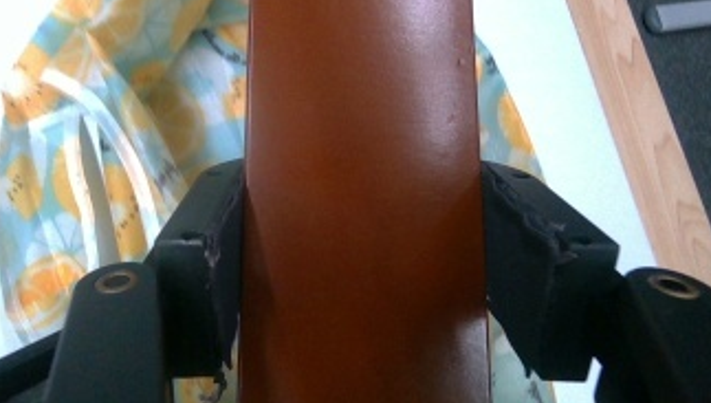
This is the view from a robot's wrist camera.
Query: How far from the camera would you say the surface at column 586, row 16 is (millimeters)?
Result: 381 millimeters
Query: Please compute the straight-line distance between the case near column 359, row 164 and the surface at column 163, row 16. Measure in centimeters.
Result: 15.7 centimeters
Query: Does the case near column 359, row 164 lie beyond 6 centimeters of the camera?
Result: yep
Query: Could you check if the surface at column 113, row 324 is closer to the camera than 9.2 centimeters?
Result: yep
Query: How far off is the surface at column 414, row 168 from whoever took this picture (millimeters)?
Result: 88 millimeters
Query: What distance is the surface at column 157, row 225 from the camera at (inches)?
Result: 8.5 inches
